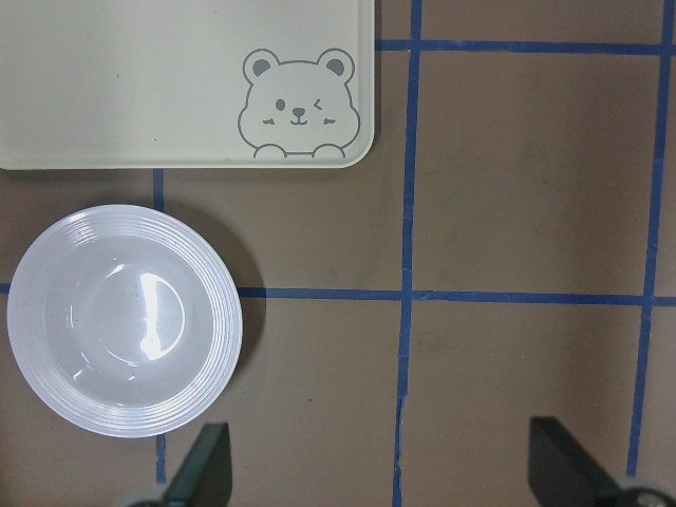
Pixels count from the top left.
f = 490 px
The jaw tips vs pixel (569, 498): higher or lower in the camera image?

Higher.

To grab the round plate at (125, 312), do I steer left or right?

Left.

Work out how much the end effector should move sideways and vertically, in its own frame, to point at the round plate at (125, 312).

22.7 cm to the left and 3.0 cm down.

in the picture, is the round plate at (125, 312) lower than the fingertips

No.

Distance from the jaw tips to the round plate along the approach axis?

32.5 cm.

